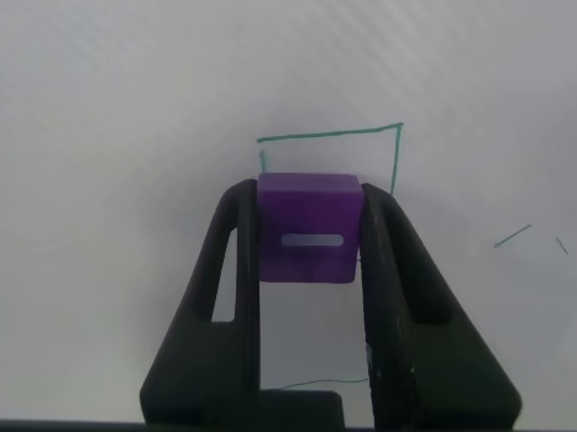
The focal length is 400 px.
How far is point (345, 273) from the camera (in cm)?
12.4
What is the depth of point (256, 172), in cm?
13.7
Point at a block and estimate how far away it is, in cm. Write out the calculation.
Location: (308, 226)
Endpoints: (310, 173), (310, 282)
Apparent size = 282 - 173 = 109 px
Real size ≈ 3.3 cm
Depth = focal length * real size / apparent size = 400 * 3.3 / 109 = 12.1 cm
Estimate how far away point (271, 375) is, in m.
0.18
